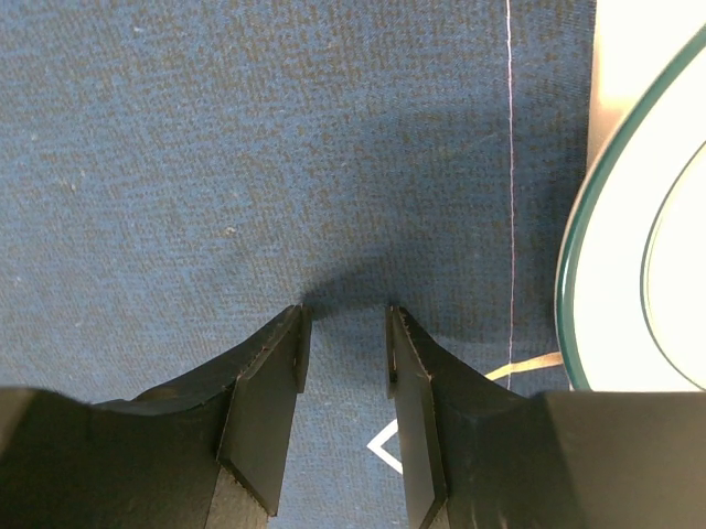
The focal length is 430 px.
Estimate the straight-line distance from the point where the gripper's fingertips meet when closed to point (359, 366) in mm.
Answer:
24

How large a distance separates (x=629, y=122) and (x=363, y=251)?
79 mm

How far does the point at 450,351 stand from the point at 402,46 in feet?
0.319

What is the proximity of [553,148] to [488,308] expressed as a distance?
5.3 centimetres

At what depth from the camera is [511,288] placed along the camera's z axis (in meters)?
0.136

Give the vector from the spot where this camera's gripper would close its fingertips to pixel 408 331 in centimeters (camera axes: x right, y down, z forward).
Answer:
(1.8, 0.0, -3.2)

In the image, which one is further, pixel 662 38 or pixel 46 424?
pixel 662 38

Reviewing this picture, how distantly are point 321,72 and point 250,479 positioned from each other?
10.1 centimetres

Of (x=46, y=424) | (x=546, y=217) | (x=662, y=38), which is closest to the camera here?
(x=46, y=424)

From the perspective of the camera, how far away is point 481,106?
11.5 centimetres

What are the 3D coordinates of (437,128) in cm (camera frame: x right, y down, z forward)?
(2.1, -3.7, 11.9)

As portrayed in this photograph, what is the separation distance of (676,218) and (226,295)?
0.143 m

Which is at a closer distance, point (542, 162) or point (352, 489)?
point (542, 162)

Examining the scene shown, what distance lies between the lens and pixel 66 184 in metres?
0.145

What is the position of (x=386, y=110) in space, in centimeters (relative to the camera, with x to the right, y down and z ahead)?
(0.7, -4.2, 11.9)

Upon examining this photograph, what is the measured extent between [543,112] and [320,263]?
8.0 cm

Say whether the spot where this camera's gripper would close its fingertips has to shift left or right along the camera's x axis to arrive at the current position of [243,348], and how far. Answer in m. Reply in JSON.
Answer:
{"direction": "left", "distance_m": 0.023}

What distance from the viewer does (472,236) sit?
0.131m

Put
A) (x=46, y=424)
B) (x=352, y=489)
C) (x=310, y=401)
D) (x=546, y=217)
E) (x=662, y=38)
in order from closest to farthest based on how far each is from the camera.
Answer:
(x=46, y=424) < (x=662, y=38) < (x=546, y=217) < (x=310, y=401) < (x=352, y=489)

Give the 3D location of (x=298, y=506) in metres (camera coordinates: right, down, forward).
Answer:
(-0.031, 0.118, 0.206)

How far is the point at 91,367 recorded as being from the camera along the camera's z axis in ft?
0.603

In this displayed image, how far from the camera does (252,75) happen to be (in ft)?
0.398

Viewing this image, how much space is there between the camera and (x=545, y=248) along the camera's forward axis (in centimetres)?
12.8

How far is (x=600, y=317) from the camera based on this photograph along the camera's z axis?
0.124 m

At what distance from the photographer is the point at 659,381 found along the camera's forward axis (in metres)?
0.139

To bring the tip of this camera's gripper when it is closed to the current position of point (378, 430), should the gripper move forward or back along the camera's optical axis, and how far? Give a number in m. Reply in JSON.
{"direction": "forward", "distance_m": 0.025}
